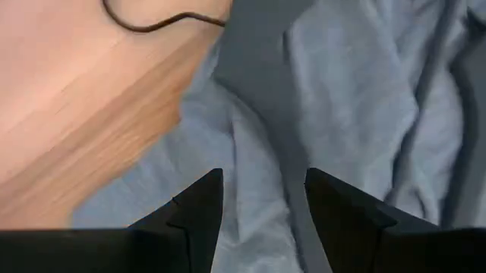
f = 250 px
**Question:** Fingertips to the grey cloth located at (355,42): how far? Tell me briefly.
**Answer:** That's about 12.4 centimeters.

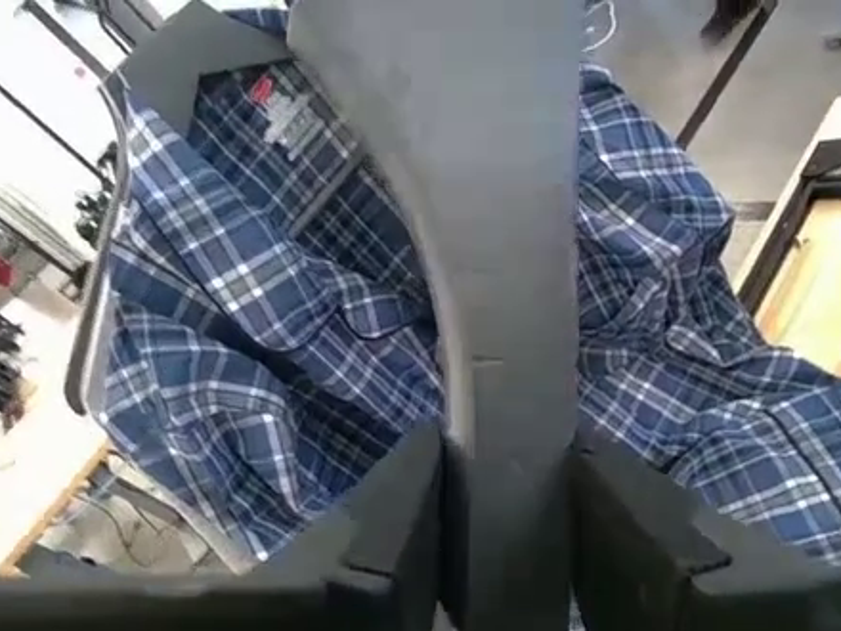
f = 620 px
**Question:** Fingertips to the plaid shirt located at (274,381): how far? Tell me briefly.
**Answer:** That's about 31.3 centimeters.

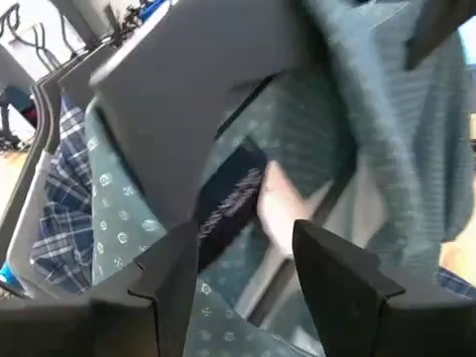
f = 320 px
**Question:** Fingertips to the plaid shirt located at (63,244): how far? Tell me briefly.
**Answer:** That's about 27.3 centimeters.

